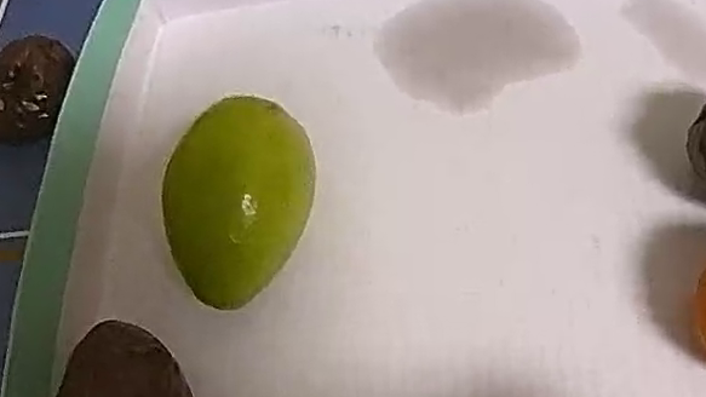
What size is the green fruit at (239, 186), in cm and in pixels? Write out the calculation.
Real size: about 4.8 cm
Edge pixels: (190, 287), (280, 106)
Size in pixels = sqrt((280 - 190)^2 + (287 - 106)^2) = 202 px
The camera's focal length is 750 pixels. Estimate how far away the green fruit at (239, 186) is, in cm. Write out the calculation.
Depth = focal length * real size / size in pixels = 750 * 4.8 / 202 = 17.8 cm
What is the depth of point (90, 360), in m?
0.156
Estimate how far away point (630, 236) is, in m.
0.187
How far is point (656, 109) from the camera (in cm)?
20.2
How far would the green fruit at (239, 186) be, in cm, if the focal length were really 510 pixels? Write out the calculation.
Depth = focal length * real size / size in pixels = 510 * 4.8 / 202 = 12.1 cm
